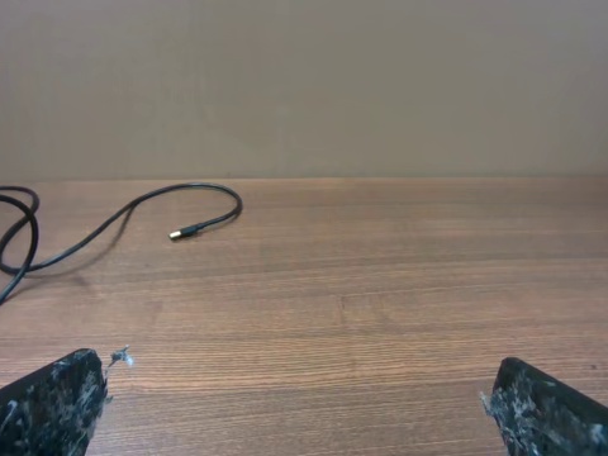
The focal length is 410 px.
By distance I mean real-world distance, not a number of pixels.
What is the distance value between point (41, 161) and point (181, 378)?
1.488 ft

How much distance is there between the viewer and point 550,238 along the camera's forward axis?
48.7cm

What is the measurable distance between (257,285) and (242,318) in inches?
1.87

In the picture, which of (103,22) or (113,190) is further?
(113,190)

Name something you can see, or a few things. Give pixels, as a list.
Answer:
- cables (88,241)

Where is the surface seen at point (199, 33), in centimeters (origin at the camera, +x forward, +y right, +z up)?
(51.9, -13.2, 24.6)

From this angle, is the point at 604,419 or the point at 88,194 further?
the point at 88,194

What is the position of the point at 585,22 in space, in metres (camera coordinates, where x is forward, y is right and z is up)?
(0.545, 0.379, 0.277)

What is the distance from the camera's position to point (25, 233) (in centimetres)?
46.5

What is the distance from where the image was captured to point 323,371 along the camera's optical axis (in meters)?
0.31

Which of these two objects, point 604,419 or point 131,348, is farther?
point 131,348

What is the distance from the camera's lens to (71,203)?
53.2 cm

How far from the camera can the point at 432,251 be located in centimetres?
45.6

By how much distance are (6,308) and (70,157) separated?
0.29 m

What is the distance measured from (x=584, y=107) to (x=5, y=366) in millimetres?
765

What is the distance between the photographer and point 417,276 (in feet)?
1.36

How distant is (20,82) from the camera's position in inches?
20.88

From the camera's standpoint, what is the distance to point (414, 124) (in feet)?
1.97
